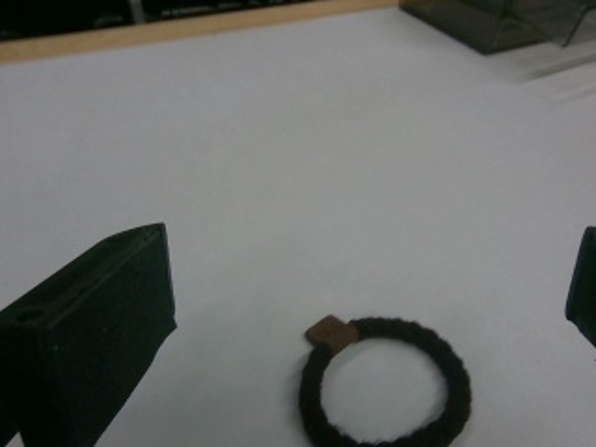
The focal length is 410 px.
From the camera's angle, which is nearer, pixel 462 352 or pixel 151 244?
pixel 151 244

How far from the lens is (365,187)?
23.3 cm

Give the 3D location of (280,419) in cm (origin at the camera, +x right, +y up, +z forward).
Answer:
(-0.6, -7.1, 14.6)

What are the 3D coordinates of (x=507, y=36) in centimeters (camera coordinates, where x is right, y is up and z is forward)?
(19.4, 17.3, 35.7)

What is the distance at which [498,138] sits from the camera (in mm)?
272

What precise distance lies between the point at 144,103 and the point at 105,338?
25.3 centimetres

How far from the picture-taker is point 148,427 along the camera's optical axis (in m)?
0.145

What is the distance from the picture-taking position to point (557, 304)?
17.9 centimetres

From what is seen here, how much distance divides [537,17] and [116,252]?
0.376 meters

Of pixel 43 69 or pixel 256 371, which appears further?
pixel 43 69

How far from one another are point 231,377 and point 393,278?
0.084 metres

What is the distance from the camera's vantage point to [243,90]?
0.307 metres

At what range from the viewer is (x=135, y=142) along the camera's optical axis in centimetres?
25.8

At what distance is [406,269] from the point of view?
0.632 ft

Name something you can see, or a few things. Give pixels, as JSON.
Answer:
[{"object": "black hair tie", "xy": [386, 382]}]

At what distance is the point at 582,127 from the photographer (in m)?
0.285
